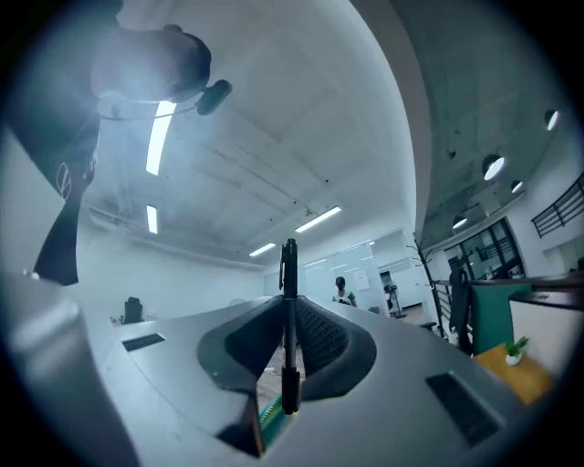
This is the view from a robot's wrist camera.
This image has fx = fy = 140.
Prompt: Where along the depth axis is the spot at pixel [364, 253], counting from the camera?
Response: ~3.44 meters

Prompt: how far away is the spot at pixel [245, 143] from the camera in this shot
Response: ~2.43 meters

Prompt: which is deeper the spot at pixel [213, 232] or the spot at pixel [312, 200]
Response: the spot at pixel [213, 232]

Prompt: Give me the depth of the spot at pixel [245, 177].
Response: ~3.14 meters

